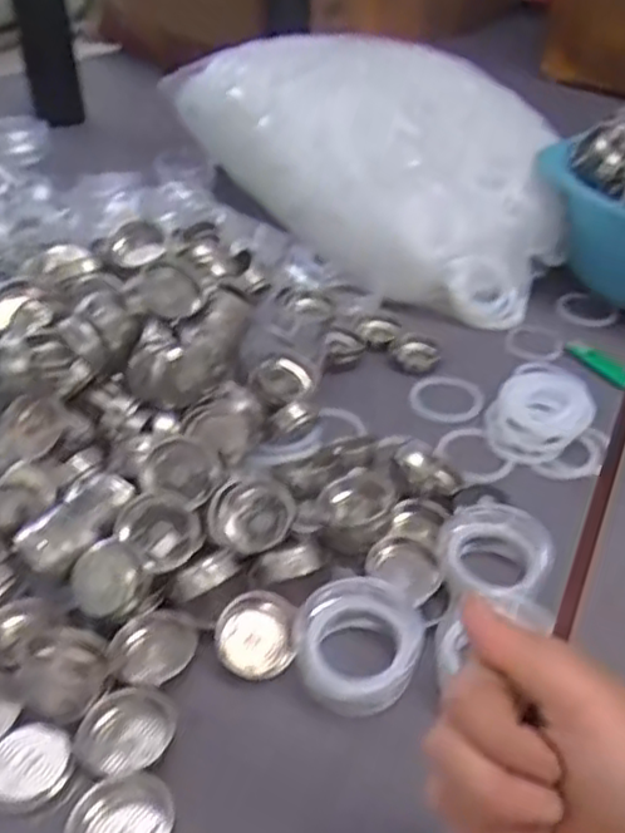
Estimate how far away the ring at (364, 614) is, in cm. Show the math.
Edges: (359, 576), (359, 716)
True size ≈ 7.7 cm
Size in the image = 716 - 576 = 140 px
Focal length ≈ 780 px
Depth = focal length × true size / size in the image = 780 × 7.7 / 140 = 42.9 cm
